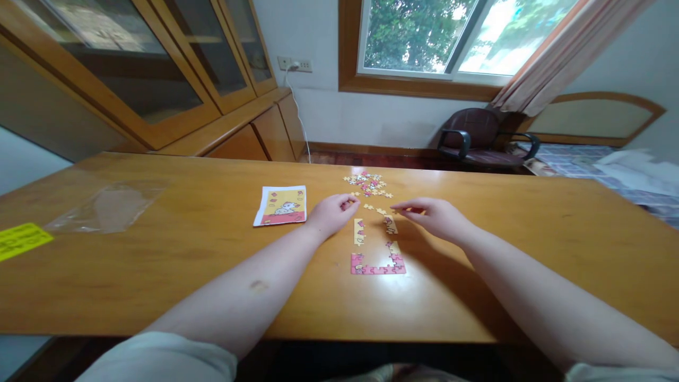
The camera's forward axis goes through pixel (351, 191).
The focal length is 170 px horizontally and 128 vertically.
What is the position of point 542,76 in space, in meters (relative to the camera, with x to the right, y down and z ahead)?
(1.318, -1.052, 1.147)

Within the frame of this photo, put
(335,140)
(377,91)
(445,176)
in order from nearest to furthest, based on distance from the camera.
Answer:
(445,176), (377,91), (335,140)

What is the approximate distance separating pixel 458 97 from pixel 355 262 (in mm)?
1955

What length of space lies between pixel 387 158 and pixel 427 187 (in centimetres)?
150.2

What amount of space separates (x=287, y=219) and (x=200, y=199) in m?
0.228

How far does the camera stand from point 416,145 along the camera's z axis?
1.853 metres

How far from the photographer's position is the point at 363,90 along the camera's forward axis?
55.30 inches

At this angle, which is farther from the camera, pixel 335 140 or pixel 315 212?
pixel 335 140

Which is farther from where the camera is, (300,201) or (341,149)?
(341,149)

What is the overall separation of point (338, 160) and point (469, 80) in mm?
1411

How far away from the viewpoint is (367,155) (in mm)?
1857

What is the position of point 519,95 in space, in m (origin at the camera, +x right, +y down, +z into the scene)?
(1.285, -0.975, 1.273)

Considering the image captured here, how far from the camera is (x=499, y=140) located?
1.566 metres

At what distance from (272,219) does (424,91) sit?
1768 mm

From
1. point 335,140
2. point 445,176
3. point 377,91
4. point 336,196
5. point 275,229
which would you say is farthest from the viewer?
point 335,140

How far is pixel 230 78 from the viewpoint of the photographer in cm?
135.8

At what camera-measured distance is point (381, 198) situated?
0.448m

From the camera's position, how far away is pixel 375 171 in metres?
0.545

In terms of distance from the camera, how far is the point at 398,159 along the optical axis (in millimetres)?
1872

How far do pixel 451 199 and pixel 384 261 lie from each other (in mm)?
289

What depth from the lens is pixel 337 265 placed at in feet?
1.004

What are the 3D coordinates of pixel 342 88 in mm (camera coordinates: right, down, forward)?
(-89, -1143, 1396)

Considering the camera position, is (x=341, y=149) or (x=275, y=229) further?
(x=341, y=149)
